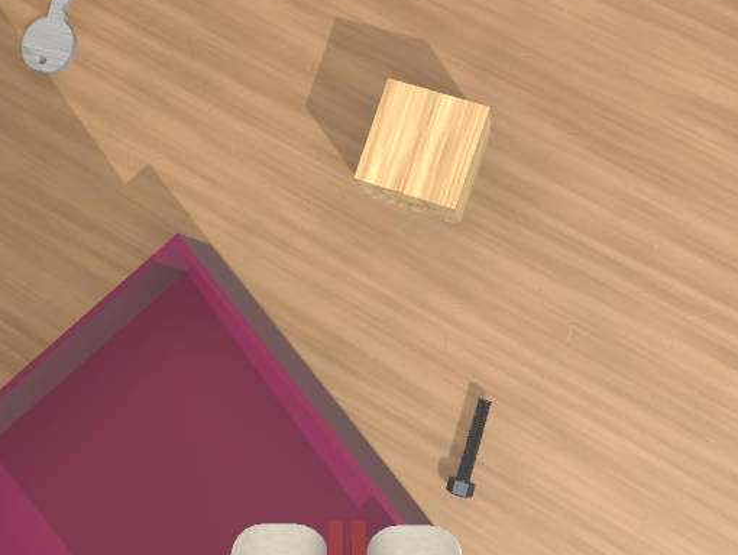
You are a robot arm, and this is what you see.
The bolt seen at (469, 454) nearer to the lens than the key seen at (52, 32)?
yes
Please verify whether the lens is less than 60 cm from the point at (272, 116).
yes
Can you tell how far the point at (546, 313) is from the camera?
approx. 32 cm
What's the distance to the tray seen at (138, 454) from the camera position?
approx. 34 cm
